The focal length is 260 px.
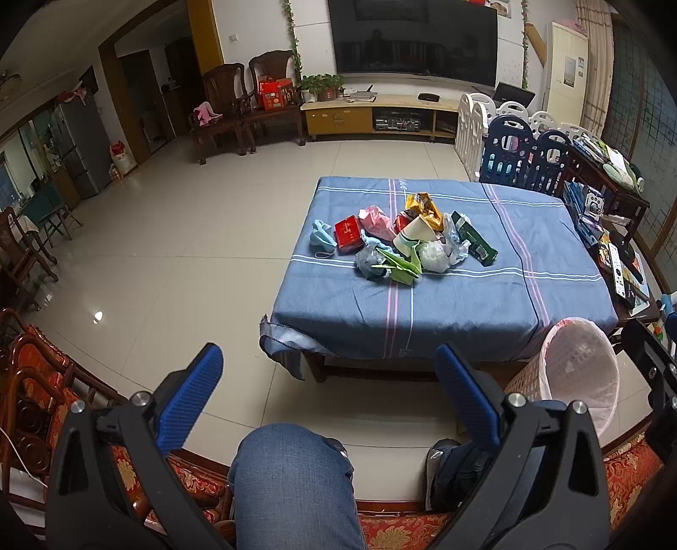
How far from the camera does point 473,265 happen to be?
1.750 feet

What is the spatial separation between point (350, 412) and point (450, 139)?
257.6 centimetres

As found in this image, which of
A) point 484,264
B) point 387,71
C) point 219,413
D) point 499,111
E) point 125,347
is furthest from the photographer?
point 387,71

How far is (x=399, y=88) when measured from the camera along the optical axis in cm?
213.2

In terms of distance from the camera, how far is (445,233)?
20.69 inches

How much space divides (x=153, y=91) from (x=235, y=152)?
289.8cm

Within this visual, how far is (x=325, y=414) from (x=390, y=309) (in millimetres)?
523

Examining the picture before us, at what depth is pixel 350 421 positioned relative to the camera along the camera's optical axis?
75.7 cm

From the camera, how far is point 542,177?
51.04 inches

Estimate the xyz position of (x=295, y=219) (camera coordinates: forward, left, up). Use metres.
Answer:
(1.524, 0.197, 0.317)

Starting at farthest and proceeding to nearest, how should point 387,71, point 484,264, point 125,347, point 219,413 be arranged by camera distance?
point 387,71 → point 125,347 → point 219,413 → point 484,264

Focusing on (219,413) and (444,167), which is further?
(444,167)

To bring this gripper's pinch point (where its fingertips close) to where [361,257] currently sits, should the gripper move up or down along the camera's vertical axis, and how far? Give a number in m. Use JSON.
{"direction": "up", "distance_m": 0.065}

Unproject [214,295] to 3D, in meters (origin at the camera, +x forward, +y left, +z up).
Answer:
(1.197, 0.564, -0.116)

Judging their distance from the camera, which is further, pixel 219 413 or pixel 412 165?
pixel 412 165

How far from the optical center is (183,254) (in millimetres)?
1442

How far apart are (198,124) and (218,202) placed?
1.29 m

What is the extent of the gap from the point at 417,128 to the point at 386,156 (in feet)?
1.79

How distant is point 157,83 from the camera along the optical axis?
2938 mm

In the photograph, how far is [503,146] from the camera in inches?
49.95

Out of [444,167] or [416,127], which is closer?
[444,167]

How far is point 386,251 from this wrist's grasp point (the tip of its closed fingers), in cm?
40.4

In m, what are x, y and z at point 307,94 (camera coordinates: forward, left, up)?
(2.082, 0.203, 1.711)

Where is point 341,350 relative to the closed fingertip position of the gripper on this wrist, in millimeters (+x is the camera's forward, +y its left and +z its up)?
(415, -28, -135)

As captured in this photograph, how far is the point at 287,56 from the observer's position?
1.99m

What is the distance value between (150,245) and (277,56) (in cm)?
225.0

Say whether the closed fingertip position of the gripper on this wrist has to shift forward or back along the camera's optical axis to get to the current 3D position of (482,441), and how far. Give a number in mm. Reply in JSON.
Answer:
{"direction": "back", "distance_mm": 68}
